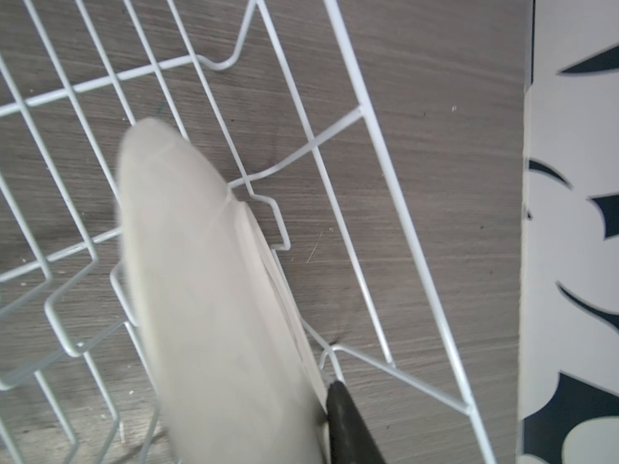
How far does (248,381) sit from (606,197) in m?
0.392

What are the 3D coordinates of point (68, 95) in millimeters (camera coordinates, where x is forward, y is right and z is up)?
(181, -159, 84)

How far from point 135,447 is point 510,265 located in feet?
1.224

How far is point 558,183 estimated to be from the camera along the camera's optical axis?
336 millimetres

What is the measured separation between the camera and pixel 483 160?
0.966 ft

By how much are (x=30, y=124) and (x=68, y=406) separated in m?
0.175

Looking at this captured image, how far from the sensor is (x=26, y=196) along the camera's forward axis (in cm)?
17.6

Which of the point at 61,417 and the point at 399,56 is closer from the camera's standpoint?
the point at 61,417

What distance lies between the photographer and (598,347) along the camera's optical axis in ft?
0.997

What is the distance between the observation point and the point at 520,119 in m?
0.310

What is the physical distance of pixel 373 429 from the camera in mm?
256

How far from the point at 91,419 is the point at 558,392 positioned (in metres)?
0.469

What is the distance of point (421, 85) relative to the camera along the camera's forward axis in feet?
0.890

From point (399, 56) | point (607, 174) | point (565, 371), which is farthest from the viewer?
point (565, 371)

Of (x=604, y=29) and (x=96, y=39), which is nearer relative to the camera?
(x=96, y=39)

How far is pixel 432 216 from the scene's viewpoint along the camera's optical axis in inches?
10.83

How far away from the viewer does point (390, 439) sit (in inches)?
10.26

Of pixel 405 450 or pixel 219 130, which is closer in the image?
pixel 219 130

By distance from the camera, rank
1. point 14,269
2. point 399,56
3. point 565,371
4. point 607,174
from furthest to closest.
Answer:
1. point 565,371
2. point 607,174
3. point 399,56
4. point 14,269

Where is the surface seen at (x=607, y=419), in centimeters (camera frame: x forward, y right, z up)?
(29.7, 30.6, -17.9)

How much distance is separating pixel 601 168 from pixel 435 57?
0.207 meters

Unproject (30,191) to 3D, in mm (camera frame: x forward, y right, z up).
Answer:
(176, -181, 25)
